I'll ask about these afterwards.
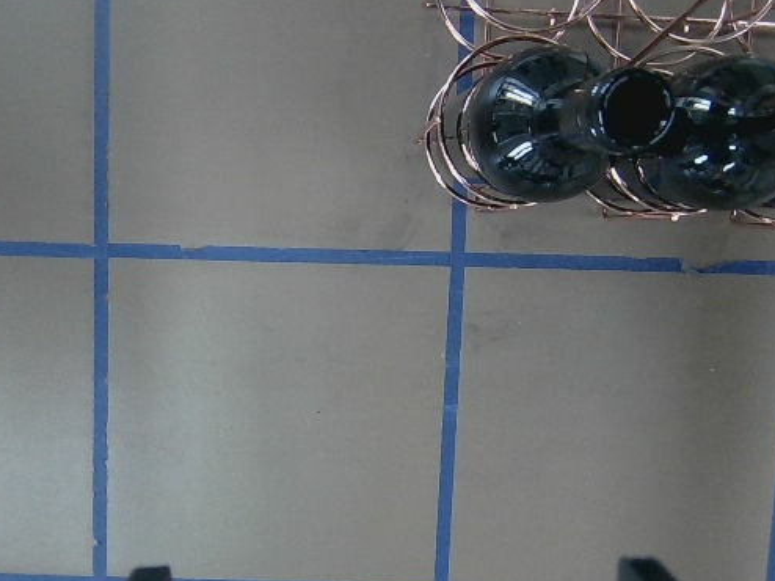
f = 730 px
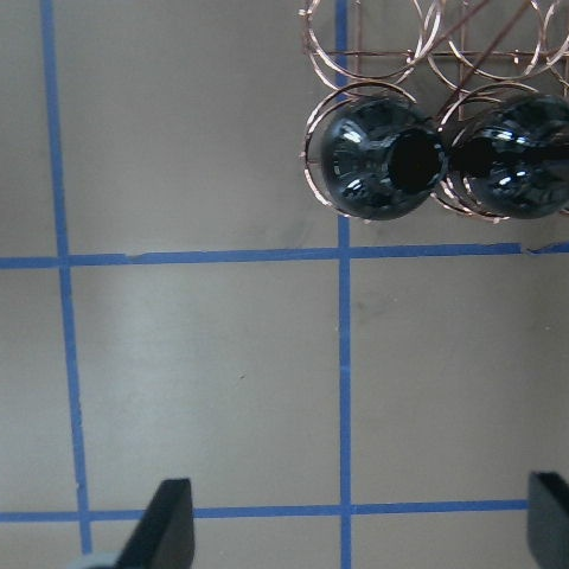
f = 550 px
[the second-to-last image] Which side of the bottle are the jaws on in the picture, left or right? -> left
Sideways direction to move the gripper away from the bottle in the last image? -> left
